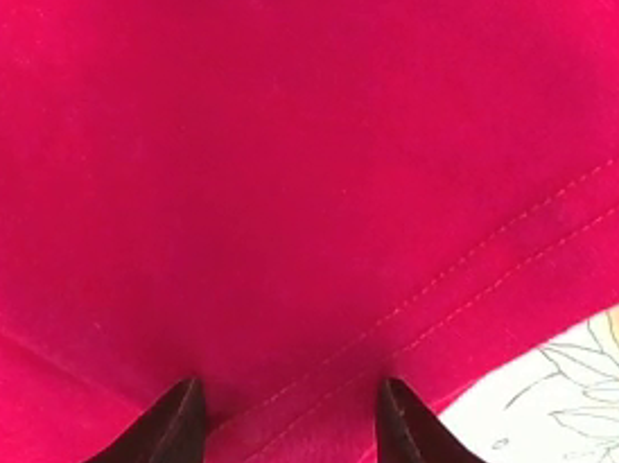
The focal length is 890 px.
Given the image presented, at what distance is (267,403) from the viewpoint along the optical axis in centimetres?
15.0

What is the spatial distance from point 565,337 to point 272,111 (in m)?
0.069

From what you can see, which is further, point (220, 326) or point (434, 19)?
point (220, 326)

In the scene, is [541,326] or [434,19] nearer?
[434,19]

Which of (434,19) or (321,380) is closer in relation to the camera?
(434,19)

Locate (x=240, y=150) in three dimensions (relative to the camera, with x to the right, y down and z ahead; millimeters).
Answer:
(-10, -12, 128)

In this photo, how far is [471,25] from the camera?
123mm

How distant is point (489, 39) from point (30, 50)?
0.062 meters

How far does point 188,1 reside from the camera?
0.117 meters

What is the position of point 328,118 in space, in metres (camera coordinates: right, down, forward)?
(0.003, -0.016, 0.127)

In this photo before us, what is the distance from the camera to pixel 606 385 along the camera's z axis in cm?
16.3

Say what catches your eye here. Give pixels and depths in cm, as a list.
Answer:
- red shirt (141,25): 11.9 cm

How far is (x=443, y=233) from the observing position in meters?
0.139

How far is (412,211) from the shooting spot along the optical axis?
13.6cm

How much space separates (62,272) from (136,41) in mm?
38

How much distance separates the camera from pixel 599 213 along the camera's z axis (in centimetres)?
13.8

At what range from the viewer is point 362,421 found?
0.495 ft
